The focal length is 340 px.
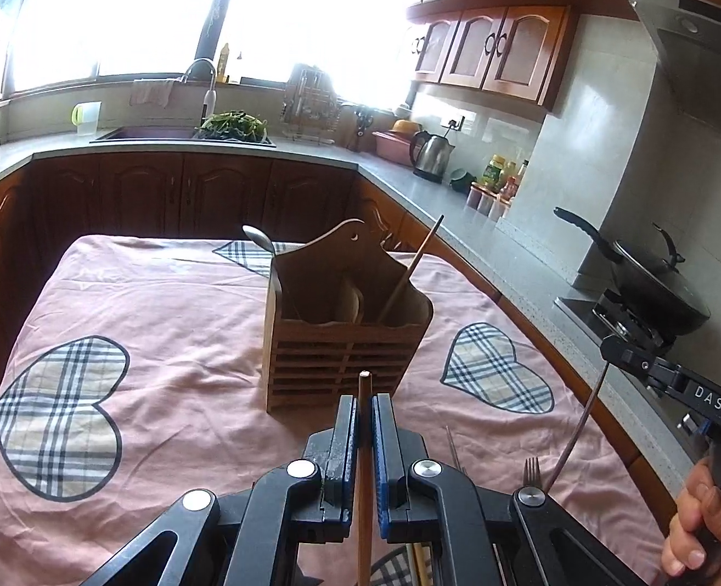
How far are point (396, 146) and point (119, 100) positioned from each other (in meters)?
1.497

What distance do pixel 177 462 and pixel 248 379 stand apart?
12.8cm

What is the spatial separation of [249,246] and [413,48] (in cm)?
153.3

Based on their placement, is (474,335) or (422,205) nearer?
(474,335)

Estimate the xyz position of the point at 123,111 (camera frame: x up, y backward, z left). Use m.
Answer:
(0.953, -1.229, 1.200)

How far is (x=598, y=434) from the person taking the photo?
395 millimetres

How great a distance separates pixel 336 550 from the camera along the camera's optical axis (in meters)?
0.213

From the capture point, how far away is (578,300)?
27.30 inches

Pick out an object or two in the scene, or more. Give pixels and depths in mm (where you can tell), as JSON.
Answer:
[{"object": "wooden chopstick", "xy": [365, 483]}, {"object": "wooden caddy", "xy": [343, 335], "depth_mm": 291}, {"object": "pink worktop", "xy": [169, 342], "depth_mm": 349}]

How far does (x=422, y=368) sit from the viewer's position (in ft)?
1.444

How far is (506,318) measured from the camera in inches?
24.62

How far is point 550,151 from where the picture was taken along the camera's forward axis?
87.2cm

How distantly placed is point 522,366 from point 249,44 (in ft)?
6.569

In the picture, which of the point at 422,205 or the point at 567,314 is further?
the point at 422,205

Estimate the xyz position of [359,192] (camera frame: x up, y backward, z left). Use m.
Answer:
(0.409, -1.341, 0.006)

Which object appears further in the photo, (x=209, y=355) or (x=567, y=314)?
(x=567, y=314)

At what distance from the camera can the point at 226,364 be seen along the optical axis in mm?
348

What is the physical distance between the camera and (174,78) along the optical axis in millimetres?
1363
